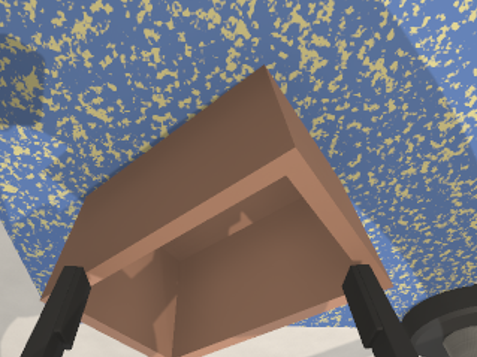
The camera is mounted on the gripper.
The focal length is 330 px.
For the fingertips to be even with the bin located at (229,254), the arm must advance 6 cm.
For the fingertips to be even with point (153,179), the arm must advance 4 cm.
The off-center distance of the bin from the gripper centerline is 1 cm to the right.
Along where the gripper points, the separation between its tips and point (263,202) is 7 cm.
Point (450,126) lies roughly 15 cm from the fingertips.
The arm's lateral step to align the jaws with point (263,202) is 3 cm to the right.
